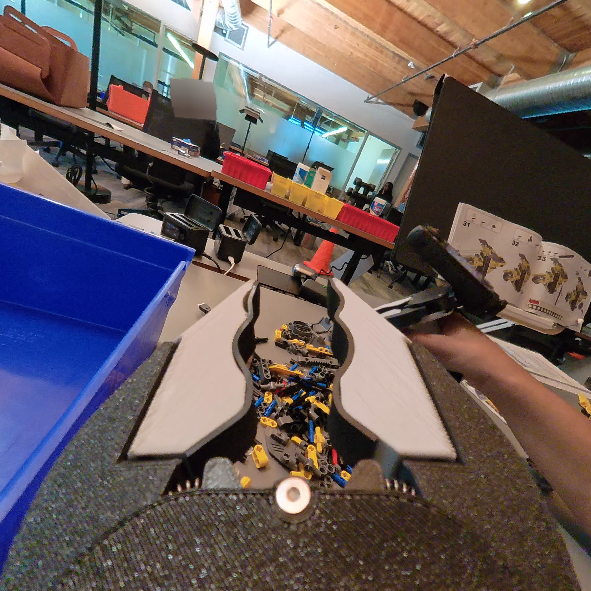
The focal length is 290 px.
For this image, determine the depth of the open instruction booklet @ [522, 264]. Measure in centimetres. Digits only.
48.7

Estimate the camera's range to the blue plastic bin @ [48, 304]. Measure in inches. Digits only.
10.4

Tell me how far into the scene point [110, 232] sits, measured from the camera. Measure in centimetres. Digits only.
25.1

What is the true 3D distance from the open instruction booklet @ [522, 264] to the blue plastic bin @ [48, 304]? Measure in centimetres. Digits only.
65.2

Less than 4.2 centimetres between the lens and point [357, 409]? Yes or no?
no

